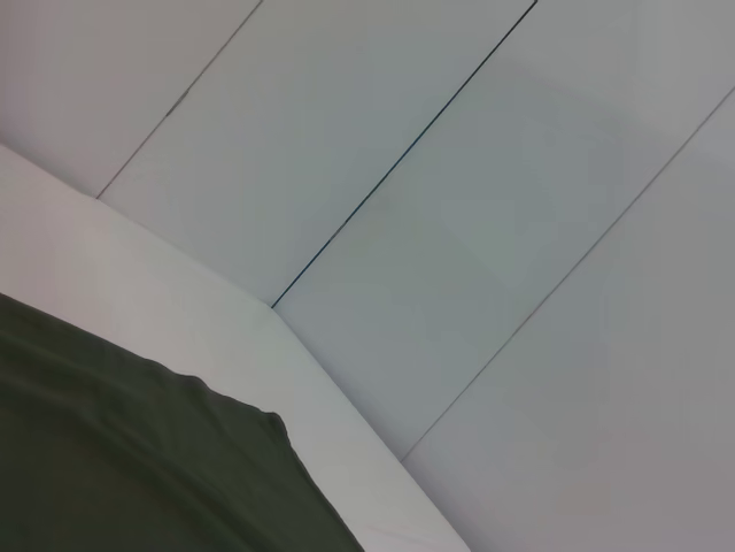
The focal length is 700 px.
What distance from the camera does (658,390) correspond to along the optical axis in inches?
35.61

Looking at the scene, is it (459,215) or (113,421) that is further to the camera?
(459,215)

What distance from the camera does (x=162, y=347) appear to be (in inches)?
26.42

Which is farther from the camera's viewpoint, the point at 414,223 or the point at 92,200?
the point at 414,223

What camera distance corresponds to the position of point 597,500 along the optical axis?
34.88 inches

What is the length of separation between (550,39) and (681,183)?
1.172 ft

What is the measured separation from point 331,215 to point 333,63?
0.893 feet

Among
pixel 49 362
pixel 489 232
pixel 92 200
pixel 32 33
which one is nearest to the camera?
pixel 49 362

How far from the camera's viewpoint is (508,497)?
3.100 ft

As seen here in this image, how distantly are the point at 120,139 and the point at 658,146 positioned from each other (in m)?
0.767

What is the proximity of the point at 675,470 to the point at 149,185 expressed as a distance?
795mm

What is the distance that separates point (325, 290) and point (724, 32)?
2.428ft

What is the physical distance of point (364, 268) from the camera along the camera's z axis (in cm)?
121.4

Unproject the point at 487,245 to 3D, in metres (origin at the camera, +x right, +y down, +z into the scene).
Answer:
(0.203, -0.057, 1.115)

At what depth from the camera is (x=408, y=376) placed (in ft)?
3.604

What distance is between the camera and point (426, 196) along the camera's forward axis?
1.205 metres

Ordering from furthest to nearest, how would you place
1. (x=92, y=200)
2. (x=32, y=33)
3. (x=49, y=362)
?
(x=92, y=200) → (x=32, y=33) → (x=49, y=362)

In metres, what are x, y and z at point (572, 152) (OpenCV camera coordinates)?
(0.332, -0.202, 1.101)

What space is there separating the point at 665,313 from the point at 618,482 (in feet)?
0.763

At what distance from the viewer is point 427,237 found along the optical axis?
3.855 ft

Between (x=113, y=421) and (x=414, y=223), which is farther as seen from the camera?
(x=414, y=223)

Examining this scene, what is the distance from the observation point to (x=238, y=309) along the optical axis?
105.0cm

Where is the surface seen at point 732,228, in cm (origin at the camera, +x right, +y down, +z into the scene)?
(49.5, -7.1, 94.2)
